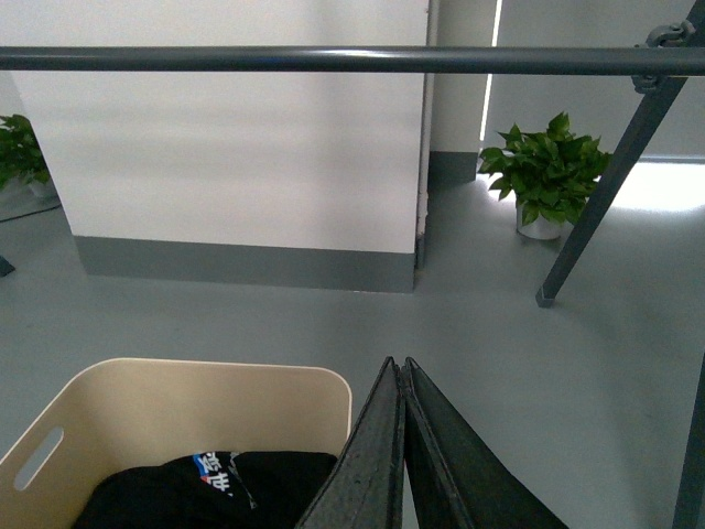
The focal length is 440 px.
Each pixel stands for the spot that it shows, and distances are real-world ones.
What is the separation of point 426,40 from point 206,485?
0.83 metres

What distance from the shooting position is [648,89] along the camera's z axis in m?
0.61

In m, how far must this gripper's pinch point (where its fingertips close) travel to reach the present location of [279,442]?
0.61

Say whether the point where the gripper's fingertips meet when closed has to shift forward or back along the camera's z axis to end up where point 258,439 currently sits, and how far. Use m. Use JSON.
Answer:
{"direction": "forward", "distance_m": 0.549}

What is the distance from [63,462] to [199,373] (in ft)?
0.62

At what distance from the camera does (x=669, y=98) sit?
60.5 centimetres

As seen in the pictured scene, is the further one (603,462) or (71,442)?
(603,462)

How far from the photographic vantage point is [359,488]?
6.3 centimetres

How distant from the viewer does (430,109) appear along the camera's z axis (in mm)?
958

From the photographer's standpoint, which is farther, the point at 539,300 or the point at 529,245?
the point at 529,245

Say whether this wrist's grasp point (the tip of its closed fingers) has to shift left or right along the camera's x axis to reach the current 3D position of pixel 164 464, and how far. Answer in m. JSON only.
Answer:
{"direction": "left", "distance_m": 0.290}

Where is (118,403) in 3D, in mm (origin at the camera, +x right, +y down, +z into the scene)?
(-326, 186, 605)

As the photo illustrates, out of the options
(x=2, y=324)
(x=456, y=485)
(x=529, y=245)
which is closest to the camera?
(x=456, y=485)

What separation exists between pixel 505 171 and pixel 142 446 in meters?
1.18

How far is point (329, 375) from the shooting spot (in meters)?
0.57

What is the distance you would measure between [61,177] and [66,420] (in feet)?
2.65

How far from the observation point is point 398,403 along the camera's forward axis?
82mm

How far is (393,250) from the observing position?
1087mm

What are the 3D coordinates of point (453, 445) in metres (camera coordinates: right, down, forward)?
(0.016, 0.029, 0.071)

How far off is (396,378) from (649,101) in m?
0.73

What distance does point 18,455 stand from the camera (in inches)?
18.88

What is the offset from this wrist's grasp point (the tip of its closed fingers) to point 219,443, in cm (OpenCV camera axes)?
(-20.9, 24.0, 56.0)

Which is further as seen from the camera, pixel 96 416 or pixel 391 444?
pixel 96 416

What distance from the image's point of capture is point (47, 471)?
51.6 centimetres

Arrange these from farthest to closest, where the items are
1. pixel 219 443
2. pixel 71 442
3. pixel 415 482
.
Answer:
1. pixel 219 443
2. pixel 71 442
3. pixel 415 482

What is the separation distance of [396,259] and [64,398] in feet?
2.46

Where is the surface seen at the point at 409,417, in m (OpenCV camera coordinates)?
(0.011, 0.028, 0.084)
